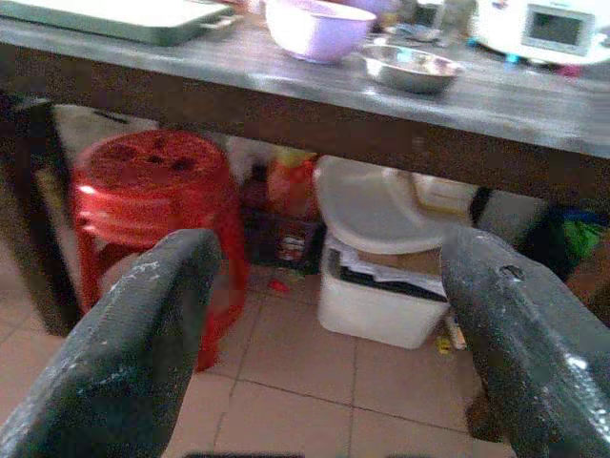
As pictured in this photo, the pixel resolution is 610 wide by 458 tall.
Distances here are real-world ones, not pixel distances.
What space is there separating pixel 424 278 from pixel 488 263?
0.859 m

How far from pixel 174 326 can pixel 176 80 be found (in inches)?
18.05

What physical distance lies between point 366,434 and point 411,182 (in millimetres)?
661

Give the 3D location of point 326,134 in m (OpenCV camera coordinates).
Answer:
(0.023, -0.117, 0.486)

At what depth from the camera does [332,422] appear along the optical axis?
34.33 inches

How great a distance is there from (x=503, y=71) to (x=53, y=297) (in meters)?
1.032

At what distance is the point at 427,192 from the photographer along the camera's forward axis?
1.024m

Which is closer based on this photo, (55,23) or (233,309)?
(55,23)

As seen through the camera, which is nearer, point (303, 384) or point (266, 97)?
point (266, 97)

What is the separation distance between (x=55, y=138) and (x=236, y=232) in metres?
0.623

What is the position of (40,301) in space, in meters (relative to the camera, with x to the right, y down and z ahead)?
(-0.601, 0.169, 0.859)

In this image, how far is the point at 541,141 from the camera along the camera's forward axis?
43.8 centimetres

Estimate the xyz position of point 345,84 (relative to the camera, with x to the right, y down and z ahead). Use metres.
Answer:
(0.045, -0.171, 0.461)

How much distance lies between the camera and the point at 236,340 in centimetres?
100.1

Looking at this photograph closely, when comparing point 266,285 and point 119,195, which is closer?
point 119,195

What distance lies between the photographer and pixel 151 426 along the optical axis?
2.52 inches

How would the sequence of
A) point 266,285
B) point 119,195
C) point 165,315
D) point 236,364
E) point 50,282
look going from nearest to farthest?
point 165,315
point 119,195
point 50,282
point 236,364
point 266,285

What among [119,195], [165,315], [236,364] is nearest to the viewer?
[165,315]

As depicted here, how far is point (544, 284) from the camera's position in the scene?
0.070m

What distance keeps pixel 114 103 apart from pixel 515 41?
28.35 inches

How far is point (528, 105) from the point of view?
51.9cm

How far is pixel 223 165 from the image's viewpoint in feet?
2.605

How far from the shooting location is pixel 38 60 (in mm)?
484
